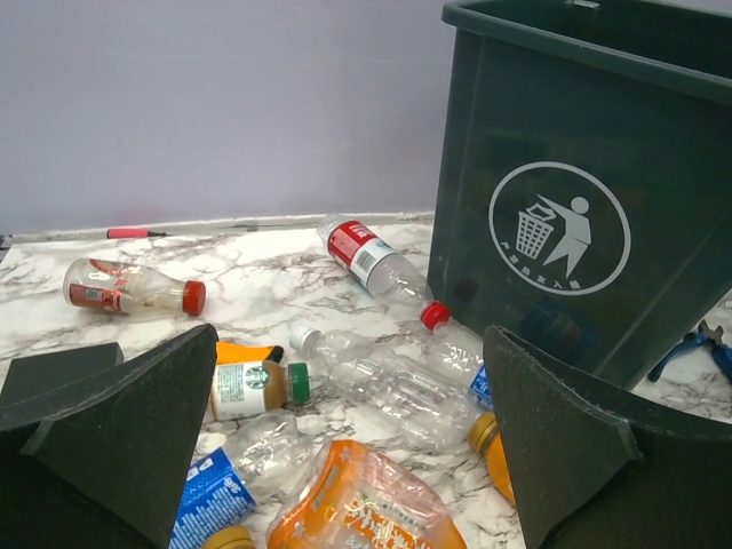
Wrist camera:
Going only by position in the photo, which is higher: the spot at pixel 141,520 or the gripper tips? The gripper tips are higher in the photo.
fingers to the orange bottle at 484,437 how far I estimate 12.7 inches.
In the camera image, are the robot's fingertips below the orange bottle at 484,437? No.
